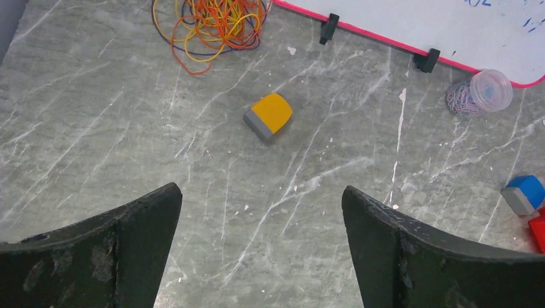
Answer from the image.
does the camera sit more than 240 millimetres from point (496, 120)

yes

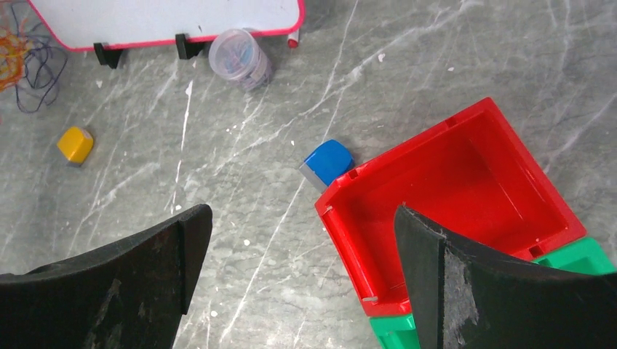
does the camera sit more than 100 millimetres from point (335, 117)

yes

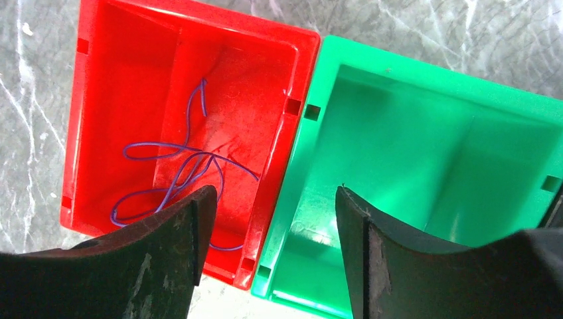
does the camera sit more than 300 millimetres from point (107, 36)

no

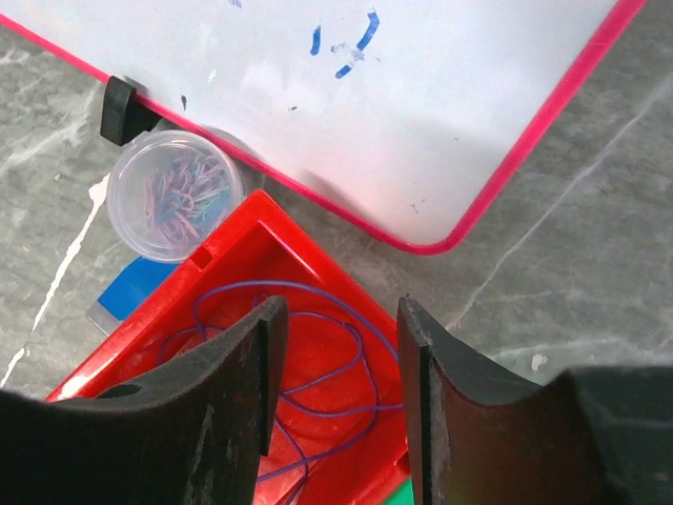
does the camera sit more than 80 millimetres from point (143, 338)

yes

